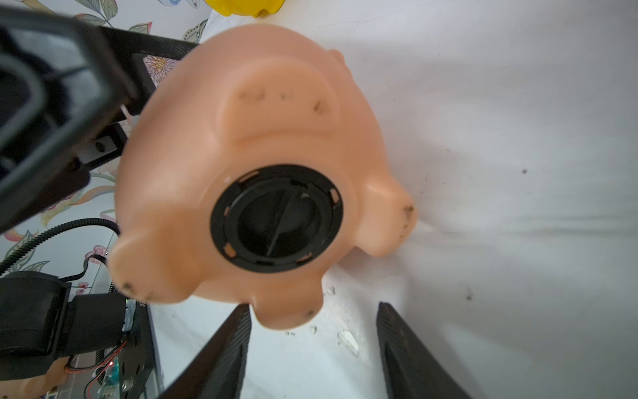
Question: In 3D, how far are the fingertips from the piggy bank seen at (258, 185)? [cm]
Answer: 6.1 cm

